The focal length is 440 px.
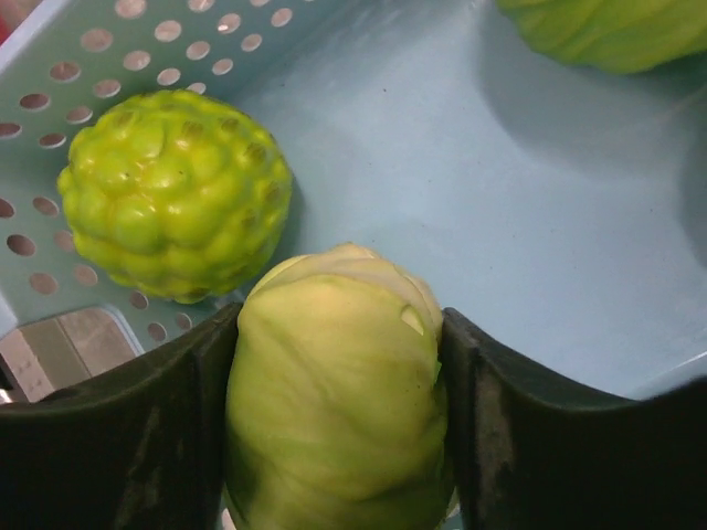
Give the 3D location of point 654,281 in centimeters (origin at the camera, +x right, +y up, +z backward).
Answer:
(10.7, -0.7, -15.8)

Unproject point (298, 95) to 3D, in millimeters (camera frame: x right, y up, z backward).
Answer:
(-26, 70, -182)

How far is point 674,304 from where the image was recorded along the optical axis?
0.157 meters

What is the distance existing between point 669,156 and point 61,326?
215mm

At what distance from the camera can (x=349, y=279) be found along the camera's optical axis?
3.88 inches

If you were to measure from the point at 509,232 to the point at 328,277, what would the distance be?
9.7cm

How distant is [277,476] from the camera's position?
3.30 inches

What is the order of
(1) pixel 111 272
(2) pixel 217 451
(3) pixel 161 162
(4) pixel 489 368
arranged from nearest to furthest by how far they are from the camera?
1. (2) pixel 217 451
2. (4) pixel 489 368
3. (3) pixel 161 162
4. (1) pixel 111 272

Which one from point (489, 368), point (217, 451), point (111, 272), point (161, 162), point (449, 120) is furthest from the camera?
point (449, 120)

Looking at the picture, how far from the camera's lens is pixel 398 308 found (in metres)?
0.097

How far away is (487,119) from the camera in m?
0.166

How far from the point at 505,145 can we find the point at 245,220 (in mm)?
101

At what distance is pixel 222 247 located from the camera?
0.136 m

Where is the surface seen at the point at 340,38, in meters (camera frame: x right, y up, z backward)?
(-0.009, 0.091, -0.175)

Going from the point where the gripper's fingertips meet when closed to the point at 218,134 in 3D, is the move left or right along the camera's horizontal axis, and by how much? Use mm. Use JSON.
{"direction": "left", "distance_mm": 42}

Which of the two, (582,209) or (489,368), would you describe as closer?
(489,368)

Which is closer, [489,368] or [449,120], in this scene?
[489,368]

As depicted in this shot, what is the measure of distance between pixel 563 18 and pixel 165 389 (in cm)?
12.6

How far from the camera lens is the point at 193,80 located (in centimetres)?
16.3

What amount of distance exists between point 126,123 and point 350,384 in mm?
102

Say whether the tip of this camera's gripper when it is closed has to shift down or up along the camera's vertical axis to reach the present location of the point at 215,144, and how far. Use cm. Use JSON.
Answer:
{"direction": "up", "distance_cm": 5.3}

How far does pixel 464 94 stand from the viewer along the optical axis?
167mm

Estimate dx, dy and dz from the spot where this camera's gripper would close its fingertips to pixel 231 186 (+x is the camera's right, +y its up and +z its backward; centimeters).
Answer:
(-3.7, 4.0, 1.6)

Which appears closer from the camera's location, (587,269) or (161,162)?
(161,162)

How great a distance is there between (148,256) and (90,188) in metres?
0.026

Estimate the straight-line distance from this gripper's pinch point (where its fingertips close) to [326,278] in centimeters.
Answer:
5.4

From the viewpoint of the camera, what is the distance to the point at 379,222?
180 millimetres
